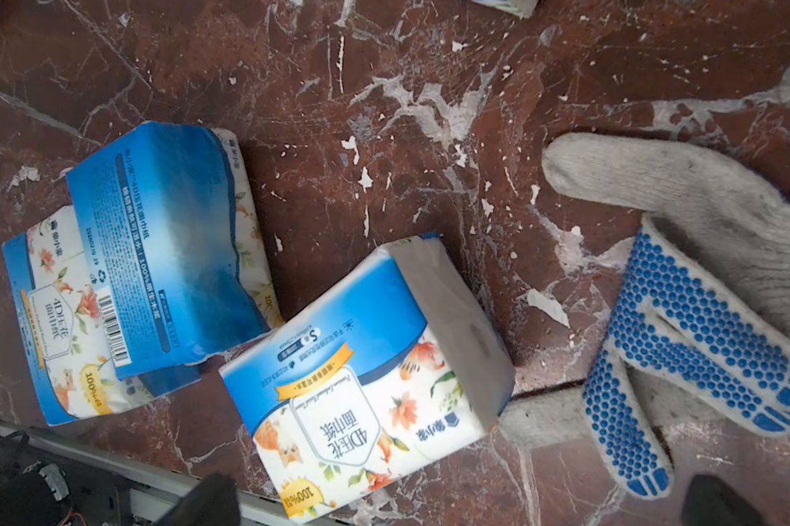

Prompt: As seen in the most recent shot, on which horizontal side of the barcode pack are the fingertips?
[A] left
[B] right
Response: [B]

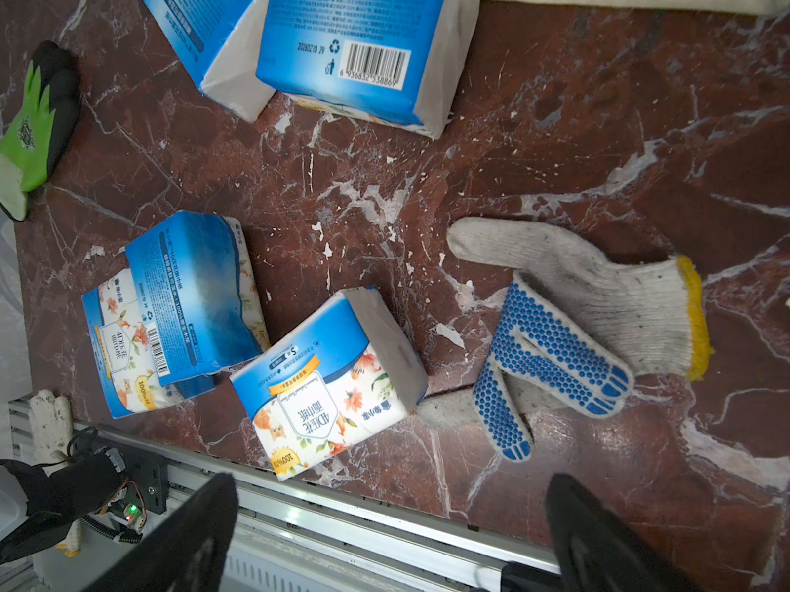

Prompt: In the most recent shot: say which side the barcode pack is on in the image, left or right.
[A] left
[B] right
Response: [A]

